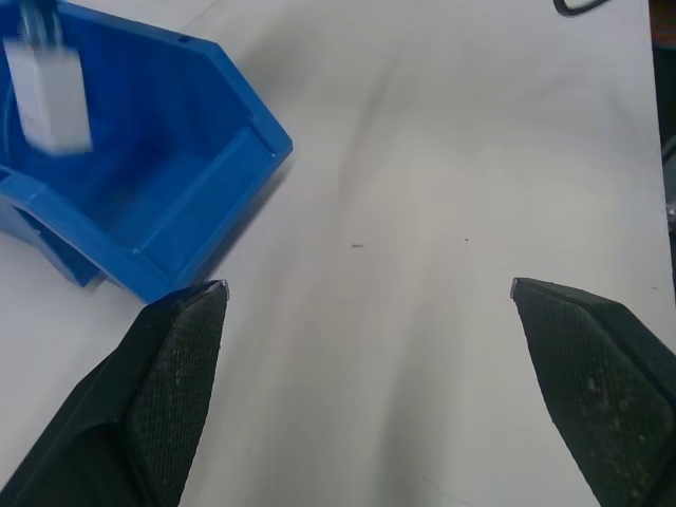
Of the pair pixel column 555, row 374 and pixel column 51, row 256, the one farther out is pixel column 51, row 256.
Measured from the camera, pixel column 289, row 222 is 23.5 centimeters away.
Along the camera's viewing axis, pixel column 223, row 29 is 35.3 centimeters out.
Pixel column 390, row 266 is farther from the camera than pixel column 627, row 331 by 15.3 centimeters.
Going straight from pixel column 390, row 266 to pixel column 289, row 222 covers 6.2 centimeters.
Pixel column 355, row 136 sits 28.0 centimeters from the camera.
